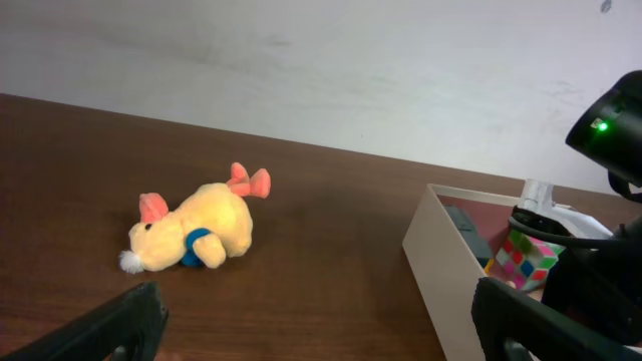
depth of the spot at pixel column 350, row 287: 333mm
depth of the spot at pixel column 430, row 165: 659mm
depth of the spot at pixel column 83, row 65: 530mm
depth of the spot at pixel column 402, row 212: 482mm
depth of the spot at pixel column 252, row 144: 572mm
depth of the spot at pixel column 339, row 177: 531mm
